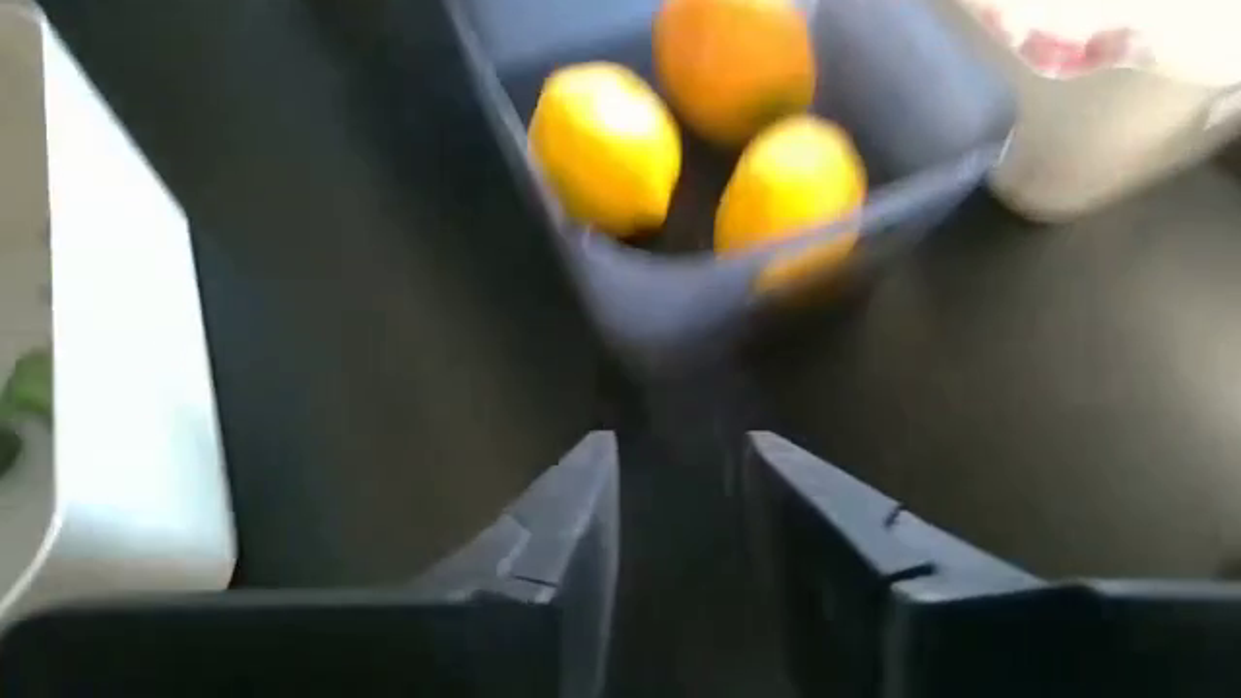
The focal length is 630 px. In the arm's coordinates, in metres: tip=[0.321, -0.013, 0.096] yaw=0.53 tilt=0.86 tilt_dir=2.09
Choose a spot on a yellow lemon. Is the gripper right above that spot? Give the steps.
Yellow lemon: pixel (795, 187)
Spot straight below the gripper: (658, 565)
Gap right in the picture ≈ 0.044 m
Gap up in the picture ≈ 0.111 m
Picture right, in the arm's axes = (cos(yaw), sin(yaw)) = (cos(0.53), sin(0.53)) = (0.863, 0.506)
Picture up, in the arm's axes = (-sin(yaw), cos(yaw)) = (-0.506, 0.863)
Move = gap right * picture right + gap up * picture up = 0.044 * (0.863, 0.506) + 0.111 * (-0.506, 0.863) = (-0.018, 0.118) m
New position = tip + move = (0.321, -0.013) + (-0.018, 0.118) = (0.303, 0.105) m
Distance to move = sqrt((-0.018)^2 + 0.118^2) = 0.119 m
Lined up (within 0.02 m)? 0.119 >= 0.02, so no
